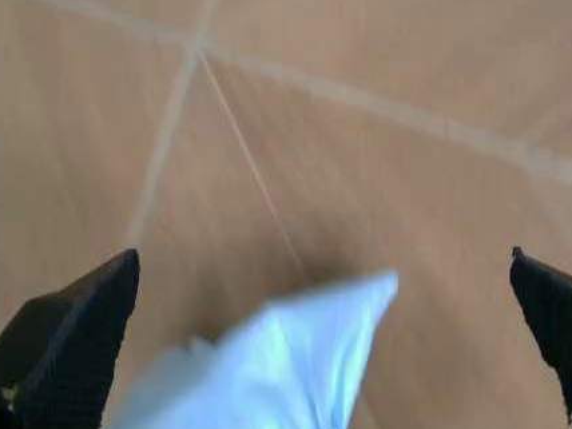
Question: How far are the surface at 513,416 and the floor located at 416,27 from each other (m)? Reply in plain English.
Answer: That's roughly 0.190 m.

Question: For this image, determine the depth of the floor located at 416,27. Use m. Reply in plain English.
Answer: It's 0.296 m away.

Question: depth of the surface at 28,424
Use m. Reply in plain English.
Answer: Its depth is about 0.068 m.

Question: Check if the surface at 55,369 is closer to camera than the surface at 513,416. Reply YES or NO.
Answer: YES

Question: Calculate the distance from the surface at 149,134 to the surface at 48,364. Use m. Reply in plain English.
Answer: They're about 0.202 m apart.

